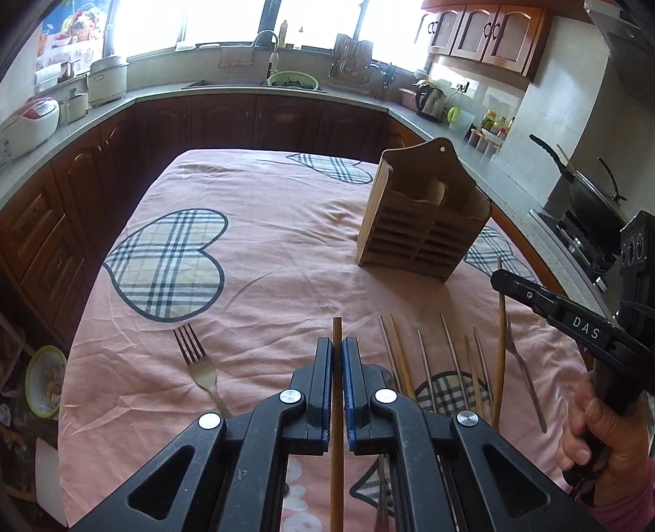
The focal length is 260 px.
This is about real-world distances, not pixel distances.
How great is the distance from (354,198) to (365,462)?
0.460 meters

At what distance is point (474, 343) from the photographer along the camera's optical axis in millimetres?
319

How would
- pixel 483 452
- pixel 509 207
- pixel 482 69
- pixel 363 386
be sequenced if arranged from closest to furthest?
1. pixel 483 452
2. pixel 363 386
3. pixel 509 207
4. pixel 482 69

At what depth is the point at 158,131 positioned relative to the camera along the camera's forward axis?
3.848 ft

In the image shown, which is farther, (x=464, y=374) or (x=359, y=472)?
(x=464, y=374)

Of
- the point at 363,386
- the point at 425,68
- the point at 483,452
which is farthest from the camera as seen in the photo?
the point at 425,68

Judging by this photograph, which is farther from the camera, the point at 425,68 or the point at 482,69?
the point at 425,68

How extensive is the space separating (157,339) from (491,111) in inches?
72.21

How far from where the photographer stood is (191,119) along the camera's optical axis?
119.1 cm

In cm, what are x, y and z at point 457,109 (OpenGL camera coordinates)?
(78.6, 96.2, -130.2)

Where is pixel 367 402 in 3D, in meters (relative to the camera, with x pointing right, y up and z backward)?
(0.013, -0.042, -0.075)

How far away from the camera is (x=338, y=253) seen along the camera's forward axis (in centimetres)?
40.3

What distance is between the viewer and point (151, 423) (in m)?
0.182

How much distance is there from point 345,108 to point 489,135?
31.28 inches

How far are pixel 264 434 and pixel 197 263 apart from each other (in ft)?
1.038

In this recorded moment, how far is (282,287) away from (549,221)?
0.863 meters

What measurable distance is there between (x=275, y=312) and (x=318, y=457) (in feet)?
0.553

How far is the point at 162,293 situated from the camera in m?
0.285

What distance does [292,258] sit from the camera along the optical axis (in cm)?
37.2

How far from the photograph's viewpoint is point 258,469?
1.86 inches

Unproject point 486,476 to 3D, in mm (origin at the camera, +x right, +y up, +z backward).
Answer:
(38, -50, -40)

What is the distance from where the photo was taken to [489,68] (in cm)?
96.6

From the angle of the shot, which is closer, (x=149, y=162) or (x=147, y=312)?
(x=147, y=312)
